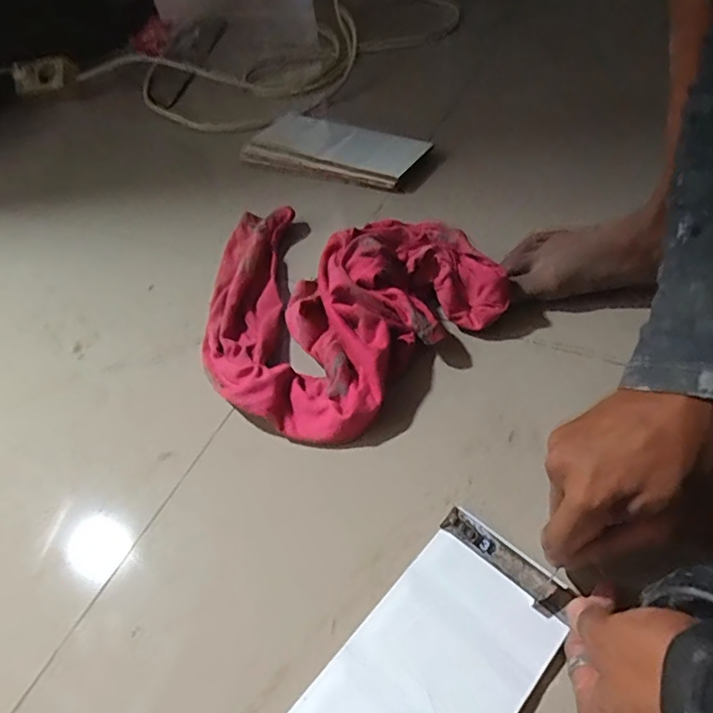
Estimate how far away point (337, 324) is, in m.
0.503
